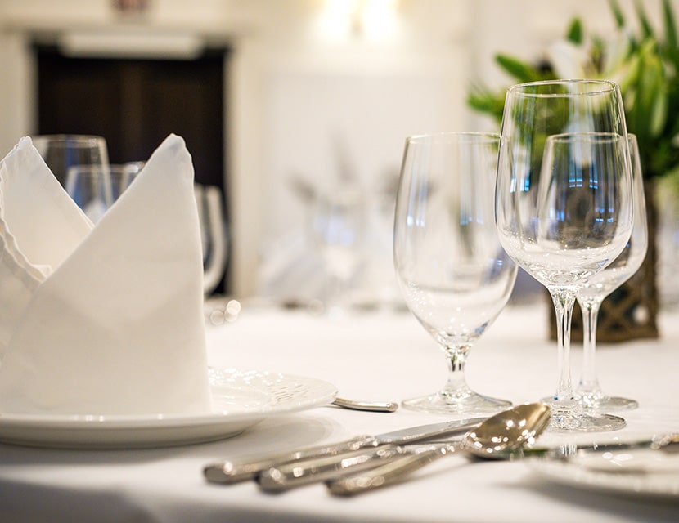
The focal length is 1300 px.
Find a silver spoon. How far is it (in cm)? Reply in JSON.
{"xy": [472, 442], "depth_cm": 73.2}
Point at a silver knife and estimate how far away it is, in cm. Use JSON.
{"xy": [335, 449], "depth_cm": 69.9}
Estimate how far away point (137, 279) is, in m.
0.747
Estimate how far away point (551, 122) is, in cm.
86.5
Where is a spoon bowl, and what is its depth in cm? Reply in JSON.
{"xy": [506, 431], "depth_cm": 74.3}
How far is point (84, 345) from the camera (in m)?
0.739
